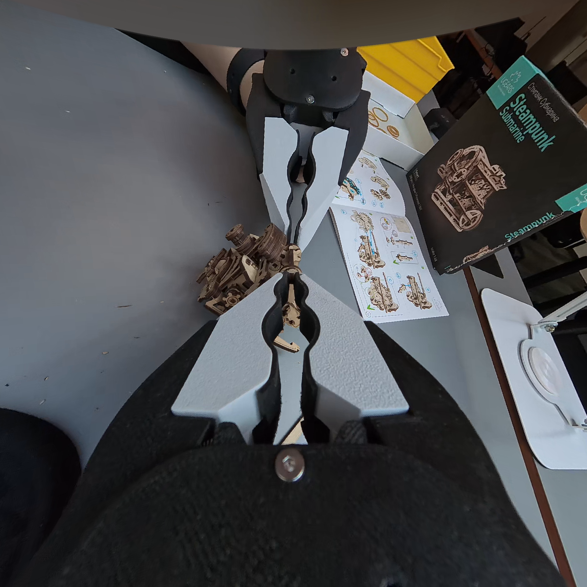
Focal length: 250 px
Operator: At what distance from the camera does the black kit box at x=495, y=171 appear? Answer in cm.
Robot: 28.4 cm
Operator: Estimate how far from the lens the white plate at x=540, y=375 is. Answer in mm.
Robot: 324 mm
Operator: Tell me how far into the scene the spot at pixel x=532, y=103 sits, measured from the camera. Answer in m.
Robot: 0.262 m
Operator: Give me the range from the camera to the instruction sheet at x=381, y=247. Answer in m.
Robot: 0.303 m
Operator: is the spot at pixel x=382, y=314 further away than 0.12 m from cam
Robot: yes
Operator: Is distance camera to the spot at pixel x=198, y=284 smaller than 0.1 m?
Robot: no
